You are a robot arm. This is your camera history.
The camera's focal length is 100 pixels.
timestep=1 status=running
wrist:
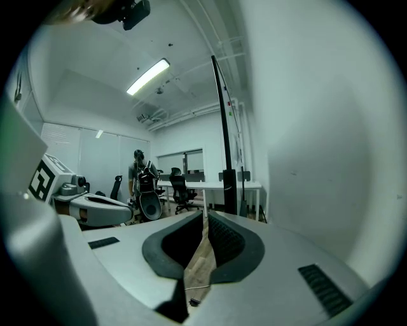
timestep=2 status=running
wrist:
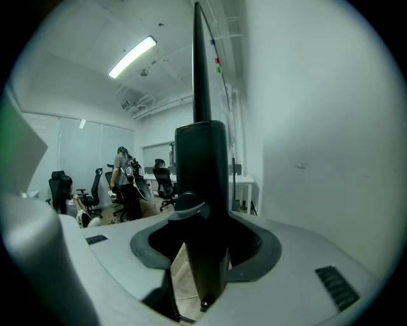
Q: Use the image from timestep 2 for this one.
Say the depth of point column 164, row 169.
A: 1.95 m, roughly.
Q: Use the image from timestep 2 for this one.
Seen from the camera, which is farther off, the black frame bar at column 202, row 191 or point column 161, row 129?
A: That would be point column 161, row 129.
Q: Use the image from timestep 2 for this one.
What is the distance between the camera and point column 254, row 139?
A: Its depth is about 1.83 m.
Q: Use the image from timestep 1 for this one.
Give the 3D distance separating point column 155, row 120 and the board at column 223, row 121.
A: About 3.90 m, straight-line.
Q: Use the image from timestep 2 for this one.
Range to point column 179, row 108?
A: About 2.72 m.
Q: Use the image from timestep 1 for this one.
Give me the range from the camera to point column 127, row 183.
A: Its depth is about 2.57 m.
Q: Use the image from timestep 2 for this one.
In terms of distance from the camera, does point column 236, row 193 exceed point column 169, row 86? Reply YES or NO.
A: NO
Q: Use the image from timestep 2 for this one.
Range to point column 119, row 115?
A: It's 2.44 m away.
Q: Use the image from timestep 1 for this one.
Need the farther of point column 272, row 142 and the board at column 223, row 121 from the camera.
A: Point column 272, row 142, by depth.
